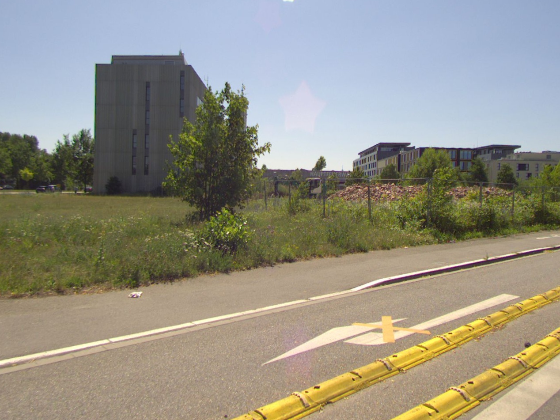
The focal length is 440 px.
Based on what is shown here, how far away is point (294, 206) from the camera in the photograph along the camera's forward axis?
2469cm

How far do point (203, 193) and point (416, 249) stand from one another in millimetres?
9507

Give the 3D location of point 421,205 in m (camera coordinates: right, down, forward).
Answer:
(4.91, -0.17, 15.37)

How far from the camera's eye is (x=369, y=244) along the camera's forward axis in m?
11.4

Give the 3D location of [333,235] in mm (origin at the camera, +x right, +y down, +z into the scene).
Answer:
(1356, 613, 11234)

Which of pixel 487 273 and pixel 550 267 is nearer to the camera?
pixel 487 273

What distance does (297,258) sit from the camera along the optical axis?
9.50m

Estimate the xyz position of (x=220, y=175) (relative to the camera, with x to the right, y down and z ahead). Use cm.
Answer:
(-238, -133, 1740)

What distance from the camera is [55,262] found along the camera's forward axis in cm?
745

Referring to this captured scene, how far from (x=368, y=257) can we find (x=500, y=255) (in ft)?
11.8

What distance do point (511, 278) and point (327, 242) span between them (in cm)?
395

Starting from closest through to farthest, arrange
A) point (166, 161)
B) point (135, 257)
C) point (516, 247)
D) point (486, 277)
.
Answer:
point (135, 257) < point (486, 277) < point (516, 247) < point (166, 161)

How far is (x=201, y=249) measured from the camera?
8.54m

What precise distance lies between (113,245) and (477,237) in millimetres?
11934

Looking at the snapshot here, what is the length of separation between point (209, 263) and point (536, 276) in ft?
20.4

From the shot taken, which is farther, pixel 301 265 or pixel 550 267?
pixel 550 267

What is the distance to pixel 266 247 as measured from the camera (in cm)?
940

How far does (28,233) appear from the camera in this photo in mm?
10411

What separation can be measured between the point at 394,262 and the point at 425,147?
6662cm

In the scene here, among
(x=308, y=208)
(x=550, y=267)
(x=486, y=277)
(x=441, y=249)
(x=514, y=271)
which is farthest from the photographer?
(x=308, y=208)

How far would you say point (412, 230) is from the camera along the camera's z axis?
13736 mm

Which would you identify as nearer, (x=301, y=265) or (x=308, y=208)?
(x=301, y=265)

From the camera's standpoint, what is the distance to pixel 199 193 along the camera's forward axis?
1498 centimetres
